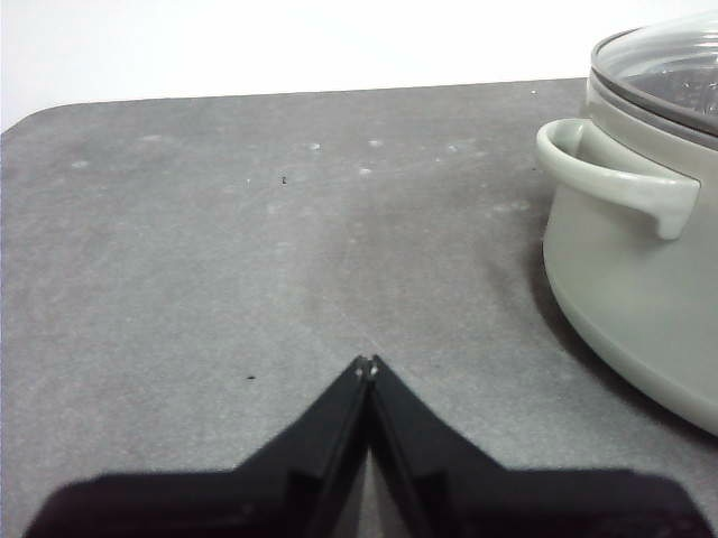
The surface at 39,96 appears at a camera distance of 69.4 cm.
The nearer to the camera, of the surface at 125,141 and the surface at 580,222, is the surface at 580,222.
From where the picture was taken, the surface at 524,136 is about 54.7 cm away.
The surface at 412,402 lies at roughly 10.3 cm from the camera.
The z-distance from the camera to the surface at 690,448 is 22.9 cm.
